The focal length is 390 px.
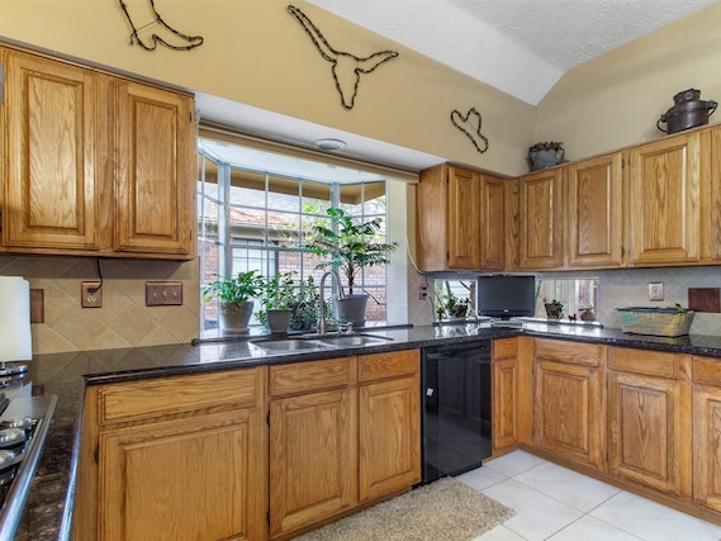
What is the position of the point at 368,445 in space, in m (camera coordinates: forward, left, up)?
(2.08, -0.04, -0.94)

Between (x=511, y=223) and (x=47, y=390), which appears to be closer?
(x=47, y=390)

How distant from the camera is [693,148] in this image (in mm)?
2279

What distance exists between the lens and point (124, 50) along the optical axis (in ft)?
5.63

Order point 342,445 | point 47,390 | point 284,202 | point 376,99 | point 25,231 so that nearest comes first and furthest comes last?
point 47,390 < point 25,231 < point 342,445 < point 376,99 < point 284,202

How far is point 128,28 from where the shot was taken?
172cm

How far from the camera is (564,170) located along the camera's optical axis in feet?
9.68

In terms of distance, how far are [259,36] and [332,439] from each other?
209 cm

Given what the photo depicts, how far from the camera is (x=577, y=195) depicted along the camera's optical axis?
9.37ft

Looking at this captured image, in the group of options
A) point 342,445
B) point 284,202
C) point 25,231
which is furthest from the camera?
point 284,202

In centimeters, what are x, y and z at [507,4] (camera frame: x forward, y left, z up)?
(247, -94, 170)

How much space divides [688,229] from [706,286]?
18.9 inches

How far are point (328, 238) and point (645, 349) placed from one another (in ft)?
6.88

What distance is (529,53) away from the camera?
117 inches

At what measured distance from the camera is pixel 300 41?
213cm

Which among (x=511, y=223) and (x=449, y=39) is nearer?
(x=449, y=39)

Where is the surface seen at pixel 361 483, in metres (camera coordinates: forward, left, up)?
(2.05, -0.01, -1.12)

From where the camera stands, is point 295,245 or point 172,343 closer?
point 172,343

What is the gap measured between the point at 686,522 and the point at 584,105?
2.89 meters

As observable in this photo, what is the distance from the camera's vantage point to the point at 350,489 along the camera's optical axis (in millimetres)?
2014

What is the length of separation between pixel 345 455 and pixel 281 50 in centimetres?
215

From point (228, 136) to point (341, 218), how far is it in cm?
103

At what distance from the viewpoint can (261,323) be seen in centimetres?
262
